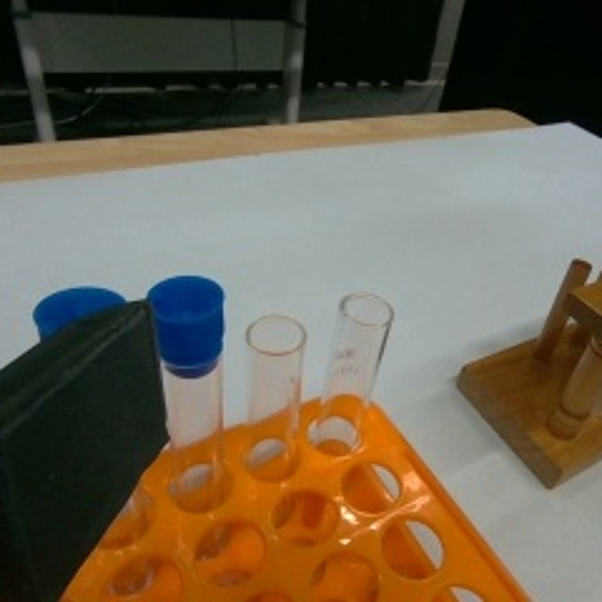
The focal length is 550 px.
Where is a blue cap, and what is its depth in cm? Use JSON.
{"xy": [79, 294], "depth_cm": 10.3}
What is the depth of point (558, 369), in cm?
27.5
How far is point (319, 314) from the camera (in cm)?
30.1
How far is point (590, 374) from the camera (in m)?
0.219
